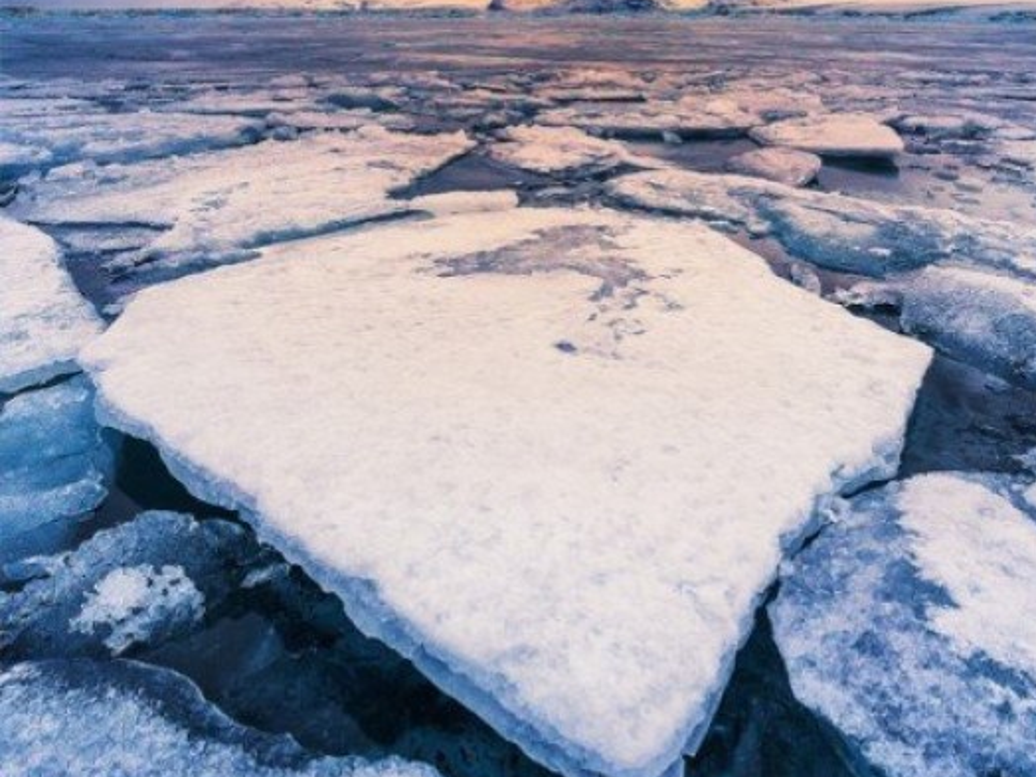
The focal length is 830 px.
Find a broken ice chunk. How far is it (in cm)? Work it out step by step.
Location: (526, 453)
Endpoints: (99, 352), (817, 518)
Size in pixels = sqrt((817 - 99)^2 + (518 - 352)^2) = 737 px
Actual size ≈ 140.0 cm
Depth = focal length * actual size / size in pixels = 830 * 140.0 / 737 = 157.7 cm
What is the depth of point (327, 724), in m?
1.180
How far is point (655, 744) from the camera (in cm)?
105.6
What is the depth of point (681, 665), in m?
1.146
